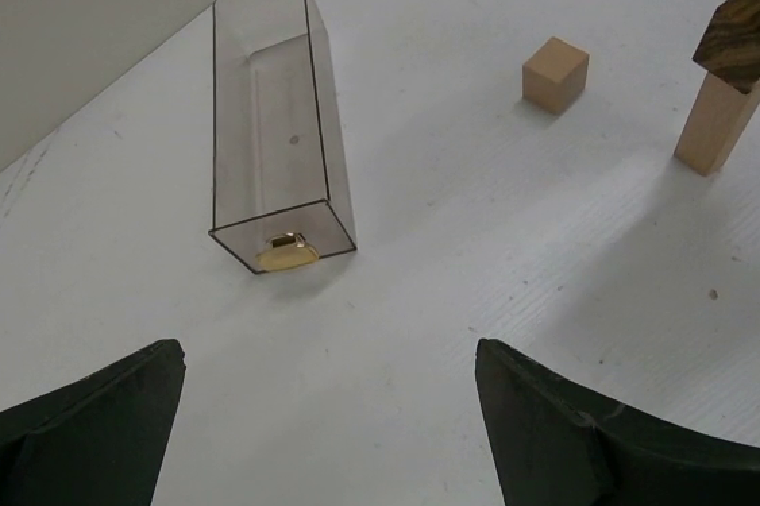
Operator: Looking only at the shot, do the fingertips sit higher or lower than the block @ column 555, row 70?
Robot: Lower.
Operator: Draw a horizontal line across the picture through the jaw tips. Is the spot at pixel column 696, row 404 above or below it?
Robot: Below.
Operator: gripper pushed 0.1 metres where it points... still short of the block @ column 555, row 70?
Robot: Yes.
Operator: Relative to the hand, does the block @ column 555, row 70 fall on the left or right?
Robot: Right.
